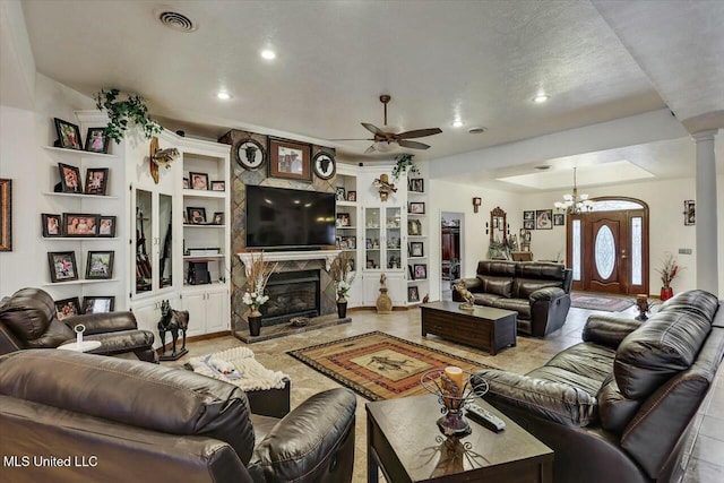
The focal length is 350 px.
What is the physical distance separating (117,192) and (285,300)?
279 cm

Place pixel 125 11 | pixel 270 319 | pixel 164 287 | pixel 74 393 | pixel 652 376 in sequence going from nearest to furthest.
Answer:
pixel 74 393 → pixel 652 376 → pixel 125 11 → pixel 164 287 → pixel 270 319

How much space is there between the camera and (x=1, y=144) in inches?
124

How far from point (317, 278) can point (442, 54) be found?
13.1 ft

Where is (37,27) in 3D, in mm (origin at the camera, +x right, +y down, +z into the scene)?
(-2414, -1592, 2621)

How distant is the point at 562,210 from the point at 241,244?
26.9 ft

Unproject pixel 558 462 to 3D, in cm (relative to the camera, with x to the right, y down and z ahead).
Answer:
(90, 101, 161)

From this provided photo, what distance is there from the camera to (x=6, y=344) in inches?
82.4

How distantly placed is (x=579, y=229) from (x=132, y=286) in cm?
964

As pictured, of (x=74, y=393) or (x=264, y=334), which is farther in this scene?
(x=264, y=334)

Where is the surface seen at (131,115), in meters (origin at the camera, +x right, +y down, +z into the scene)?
(-2.47, -1.35, 3.77)

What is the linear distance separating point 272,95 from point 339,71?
3.20 ft

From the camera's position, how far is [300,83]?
11.8 feet

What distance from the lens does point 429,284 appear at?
7133mm

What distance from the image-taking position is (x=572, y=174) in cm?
845

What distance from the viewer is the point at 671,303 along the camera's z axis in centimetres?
226

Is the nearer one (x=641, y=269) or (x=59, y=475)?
(x=59, y=475)

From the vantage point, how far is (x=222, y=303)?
5016 mm

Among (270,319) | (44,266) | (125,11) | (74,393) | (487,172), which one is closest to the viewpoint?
(74,393)

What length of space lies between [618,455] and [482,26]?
277 centimetres

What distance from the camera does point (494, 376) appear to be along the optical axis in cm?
187

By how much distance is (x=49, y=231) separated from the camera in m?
3.40

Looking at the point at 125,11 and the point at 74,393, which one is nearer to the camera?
the point at 74,393
